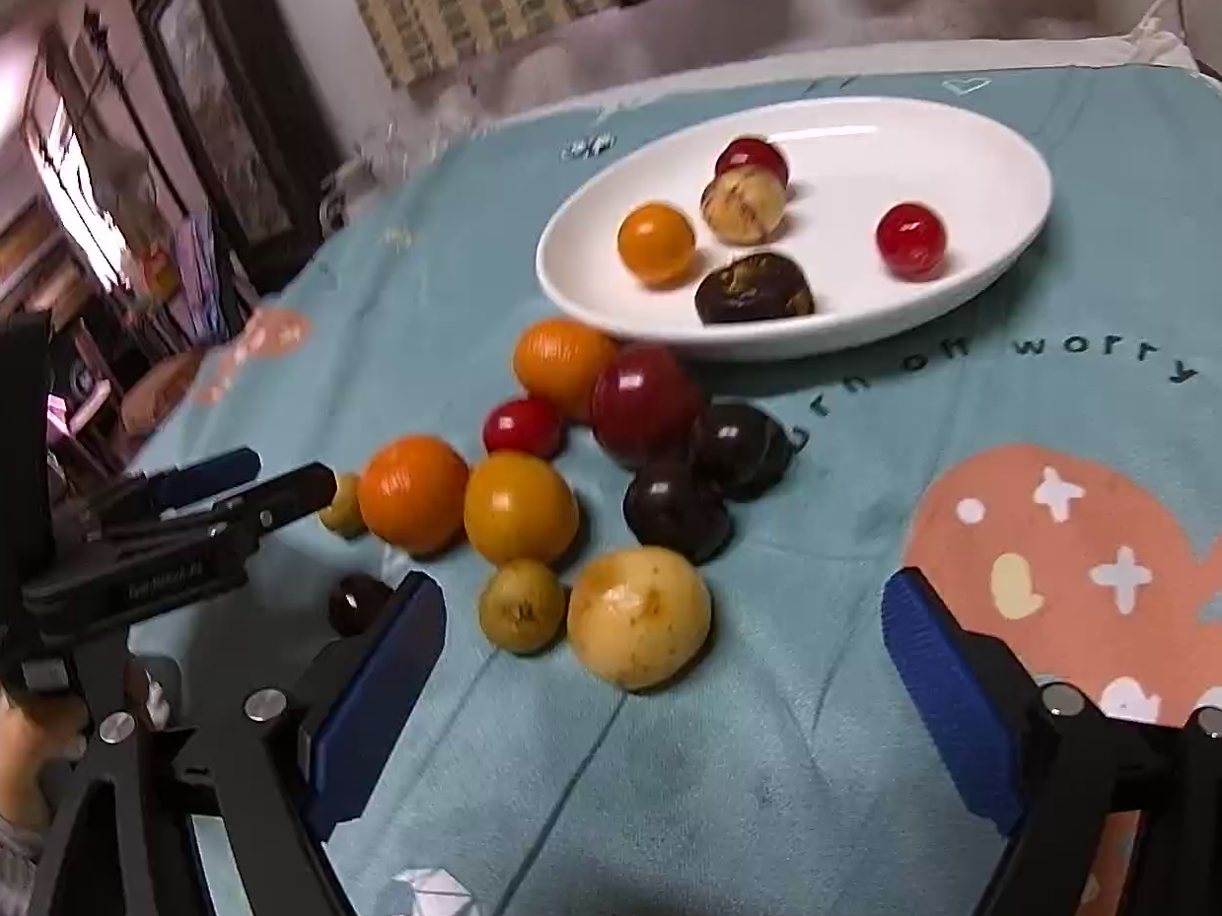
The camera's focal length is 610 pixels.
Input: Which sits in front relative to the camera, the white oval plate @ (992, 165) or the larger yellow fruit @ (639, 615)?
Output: The larger yellow fruit
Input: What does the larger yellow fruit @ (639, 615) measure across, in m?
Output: 0.037 meters
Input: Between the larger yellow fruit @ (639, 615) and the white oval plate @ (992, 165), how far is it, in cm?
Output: 27.5 centimeters
